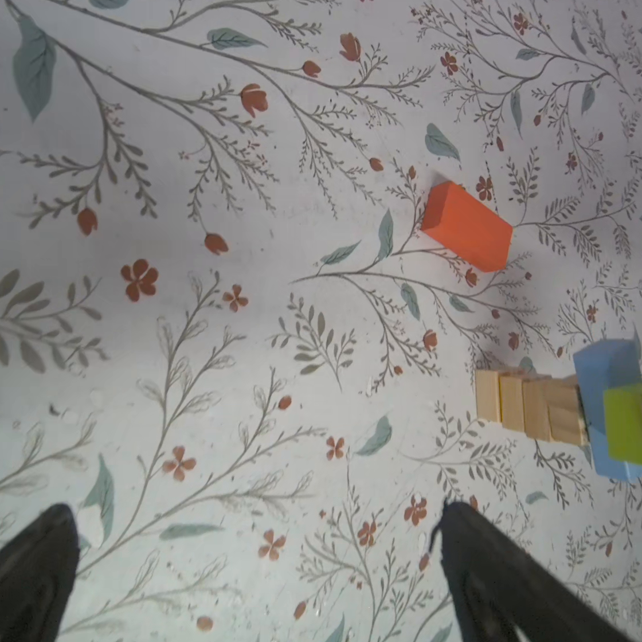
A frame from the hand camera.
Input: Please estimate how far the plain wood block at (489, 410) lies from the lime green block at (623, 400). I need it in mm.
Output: Roughly 78 millimetres.
